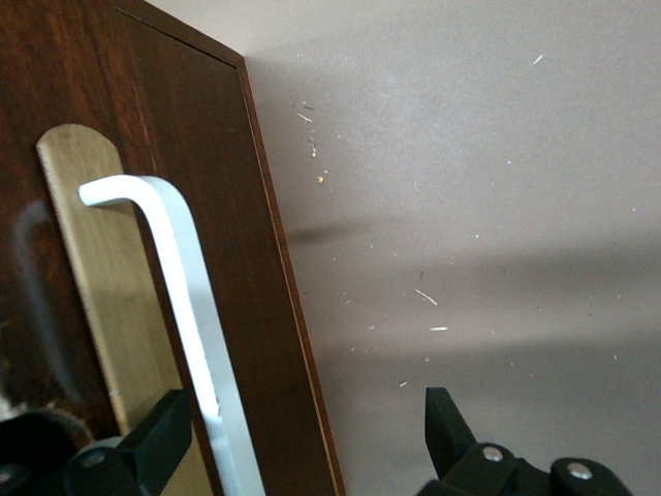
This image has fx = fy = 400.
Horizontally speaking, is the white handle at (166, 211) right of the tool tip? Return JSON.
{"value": false}
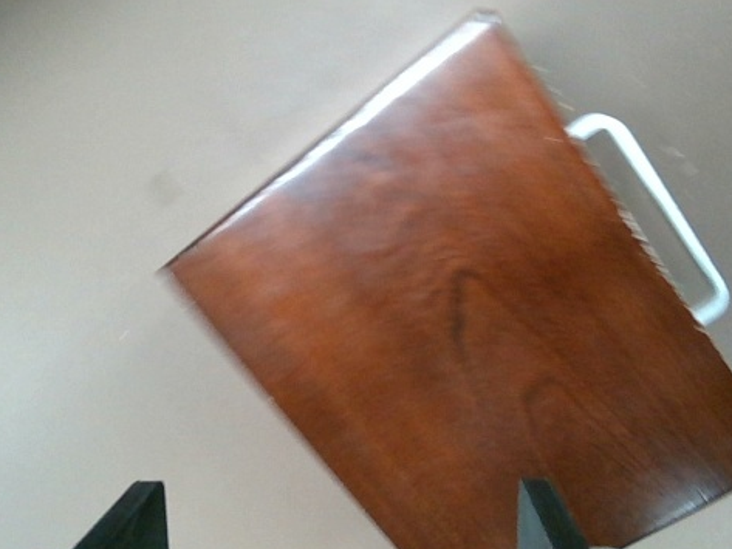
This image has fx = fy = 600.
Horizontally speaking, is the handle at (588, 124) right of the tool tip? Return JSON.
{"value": true}
